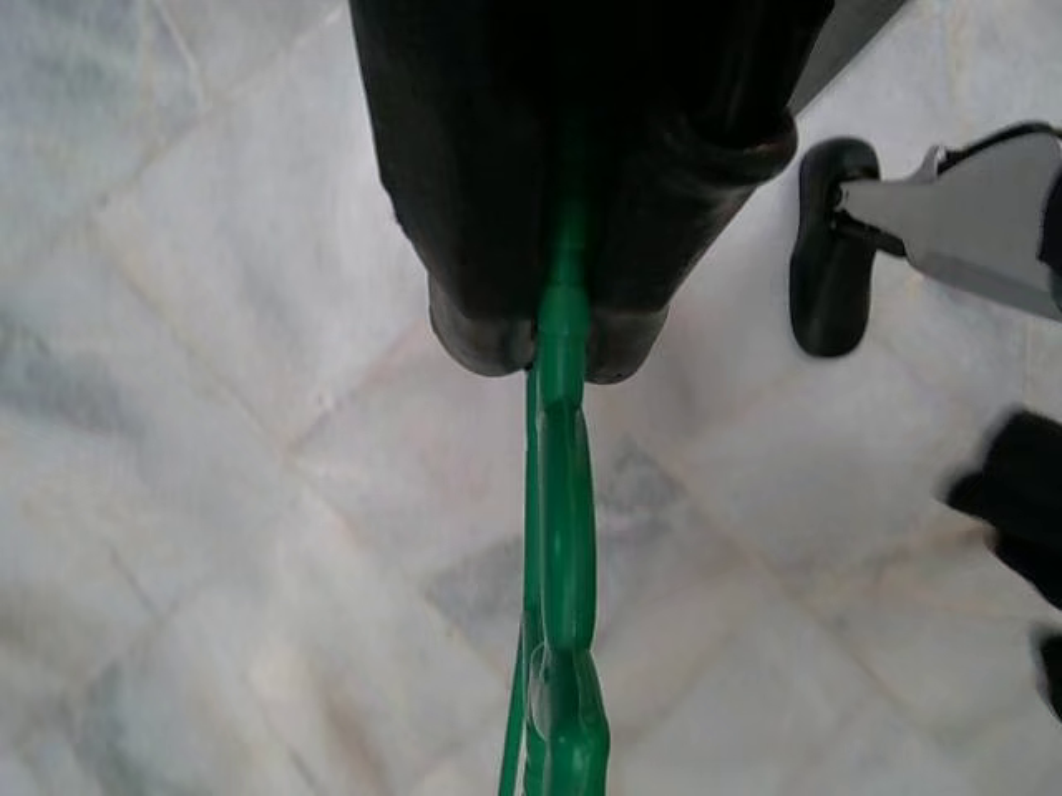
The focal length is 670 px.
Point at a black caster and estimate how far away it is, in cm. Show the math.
Pixel: (832, 264)
Opposite edges: (822, 357), (845, 138)
Size in pixels = √((845 - 822)² + (357 - 138)²) = 220 px
Physical size ≈ 18.9 cm
Distance = focal length × physical size / size in pixels = 670 × 18.9 / 220 = 57.6 cm
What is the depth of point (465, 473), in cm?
62.9
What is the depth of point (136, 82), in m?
0.613
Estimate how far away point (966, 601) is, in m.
0.626
